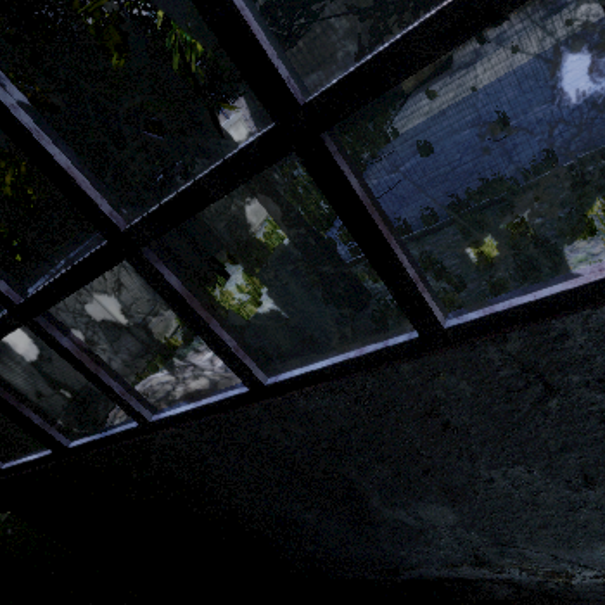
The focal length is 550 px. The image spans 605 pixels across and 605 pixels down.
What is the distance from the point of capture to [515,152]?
12022 mm

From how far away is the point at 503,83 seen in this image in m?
16.9

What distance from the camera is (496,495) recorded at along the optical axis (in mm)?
3294

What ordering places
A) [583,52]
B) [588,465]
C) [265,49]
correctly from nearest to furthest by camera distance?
[265,49] < [588,465] < [583,52]

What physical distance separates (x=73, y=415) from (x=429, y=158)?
1166cm

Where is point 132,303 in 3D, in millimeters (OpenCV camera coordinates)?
(-4898, 149, 17179)

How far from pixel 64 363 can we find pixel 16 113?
522 inches

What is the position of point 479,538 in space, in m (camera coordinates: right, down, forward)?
(1.28, 1.69, 3.66)

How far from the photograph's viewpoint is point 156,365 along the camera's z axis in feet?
52.6

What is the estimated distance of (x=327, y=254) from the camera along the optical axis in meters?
10.4

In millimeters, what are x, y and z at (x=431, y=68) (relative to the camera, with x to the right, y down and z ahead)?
(5207, -8996, 22958)

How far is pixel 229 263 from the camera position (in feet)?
68.9

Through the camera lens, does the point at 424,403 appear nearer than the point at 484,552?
Yes

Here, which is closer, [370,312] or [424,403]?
[424,403]

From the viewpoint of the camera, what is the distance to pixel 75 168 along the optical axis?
121 inches

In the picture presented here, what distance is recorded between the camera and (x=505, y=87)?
16.5 metres

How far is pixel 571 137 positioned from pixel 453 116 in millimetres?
7084

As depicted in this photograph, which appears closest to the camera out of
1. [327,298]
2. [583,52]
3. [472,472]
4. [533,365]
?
[533,365]

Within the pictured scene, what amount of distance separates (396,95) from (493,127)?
12370 millimetres

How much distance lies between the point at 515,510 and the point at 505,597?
4.25 ft

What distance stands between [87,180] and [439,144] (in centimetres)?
1444

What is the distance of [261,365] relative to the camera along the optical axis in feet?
11.7

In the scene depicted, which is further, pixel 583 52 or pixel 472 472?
pixel 583 52
